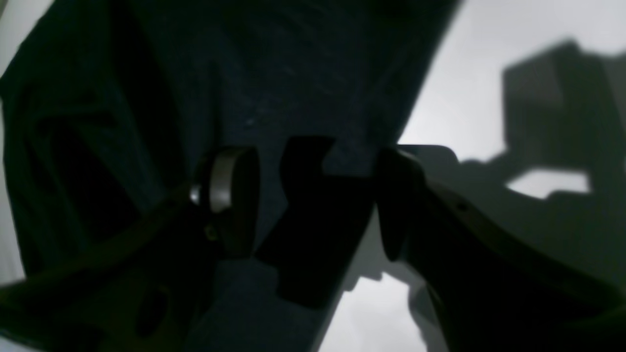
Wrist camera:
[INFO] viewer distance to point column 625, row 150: 8.9 cm
